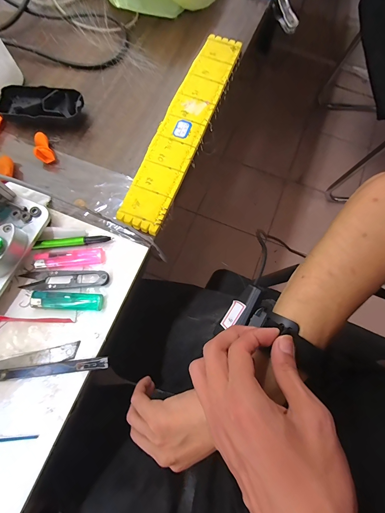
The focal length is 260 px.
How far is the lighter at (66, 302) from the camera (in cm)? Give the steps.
Endpoints: (30, 299), (104, 302)
True span: about 8.4 cm
Span in pixels = sqrt((104 - 30)^2 + (302 - 299)^2) = 74 px
Distance = focal length * true span / span in pixels = 260 * 8.4 / 74 = 29.5 cm
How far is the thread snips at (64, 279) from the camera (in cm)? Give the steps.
Endpoints: (19, 277), (108, 274)
True span: about 10.3 cm
Span in pixels = sqrt((108 - 19)^2 + (277 - 274)^2) = 89 px
Distance = focal length * true span / span in pixels = 260 * 10.3 / 89 = 30.1 cm
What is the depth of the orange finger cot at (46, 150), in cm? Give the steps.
Endpoints: (36, 132), (50, 164)
True span: about 4.7 cm
Span in pixels = sqrt((50 - 36)^2 + (164 - 132)^2) = 35 px
Distance = focal length * true span / span in pixels = 260 * 4.7 / 35 = 34.9 cm
